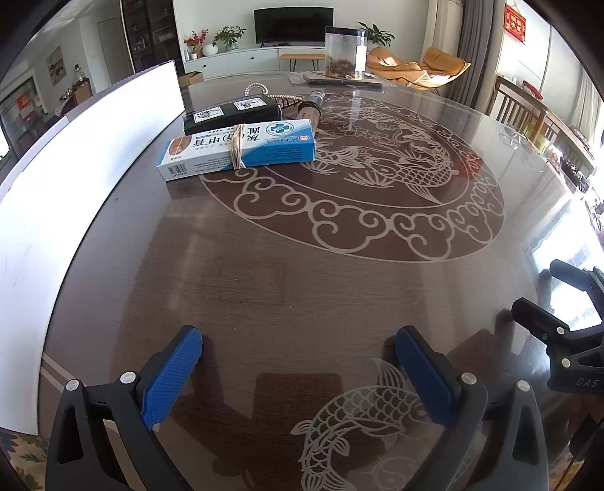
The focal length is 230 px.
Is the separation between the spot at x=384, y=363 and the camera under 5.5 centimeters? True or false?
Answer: False
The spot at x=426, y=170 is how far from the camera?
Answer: The estimated depth of the spot at x=426, y=170 from the camera is 20 centimeters.
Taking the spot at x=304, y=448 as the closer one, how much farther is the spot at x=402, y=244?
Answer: Taking the spot at x=304, y=448 as the reference, the spot at x=402, y=244 is farther away by 6 centimeters.
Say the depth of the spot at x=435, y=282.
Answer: The spot at x=435, y=282 appears at a camera distance of 13 centimeters.
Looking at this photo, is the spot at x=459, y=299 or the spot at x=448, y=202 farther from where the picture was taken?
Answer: As for the spot at x=459, y=299 and the spot at x=448, y=202, the farther away is the spot at x=448, y=202.
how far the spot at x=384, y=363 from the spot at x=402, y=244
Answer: The estimated distance from the spot at x=402, y=244 to the spot at x=384, y=363 is 8 centimeters.
